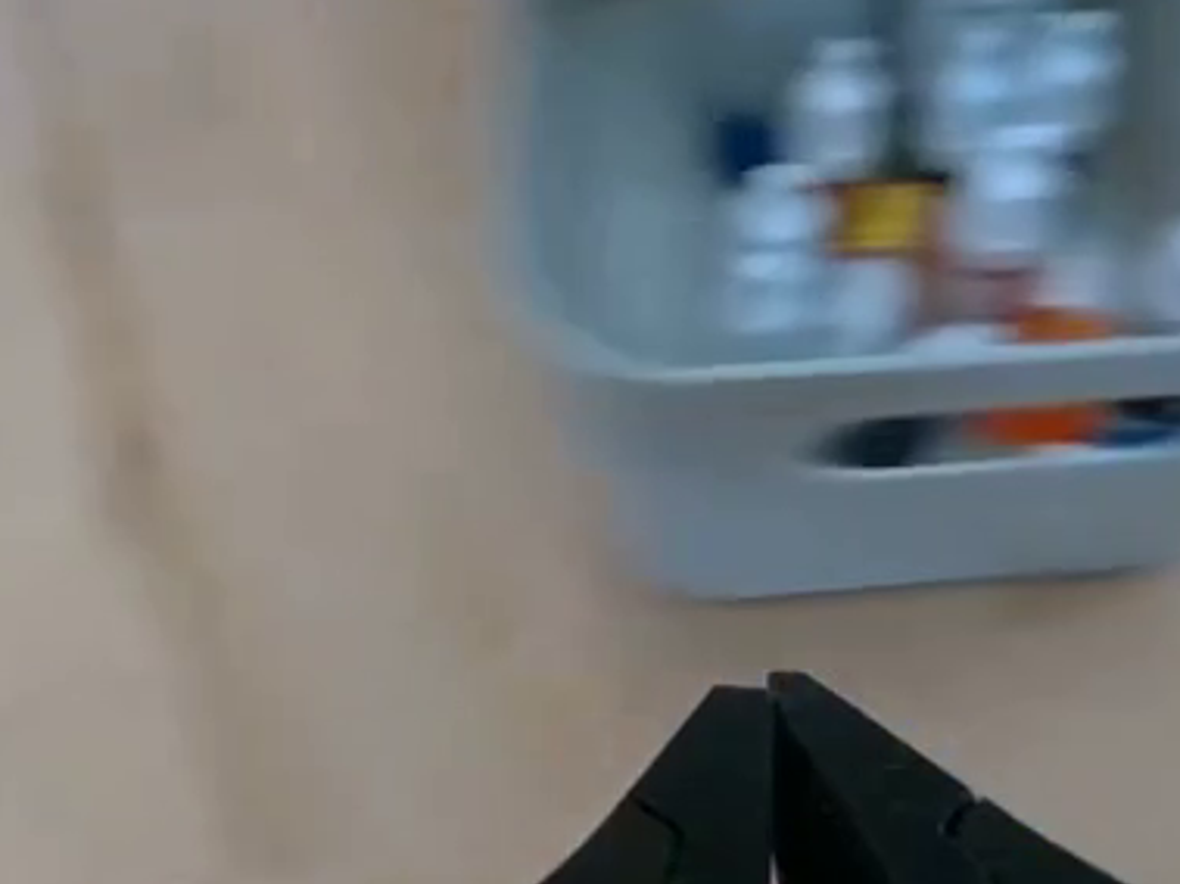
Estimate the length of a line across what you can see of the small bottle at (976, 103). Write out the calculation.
Real size ≈ 1.8 cm
Edges: (932, 76), (1006, 122)
Size in pixels = √((1006 − 932)² + (122 − 76)²) = 87 px
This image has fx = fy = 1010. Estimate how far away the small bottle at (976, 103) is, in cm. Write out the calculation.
Depth = focal length × real size ÷ size in pixels = 1010 × 1.8 ÷ 87 = 20.9 cm
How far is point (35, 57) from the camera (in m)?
0.278
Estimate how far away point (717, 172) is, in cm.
24.4
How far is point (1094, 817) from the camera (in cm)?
17.4
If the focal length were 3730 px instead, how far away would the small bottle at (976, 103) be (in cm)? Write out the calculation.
Depth = focal length × real size ÷ size in pixels = 3730 × 1.8 ÷ 87 = 77.2 cm
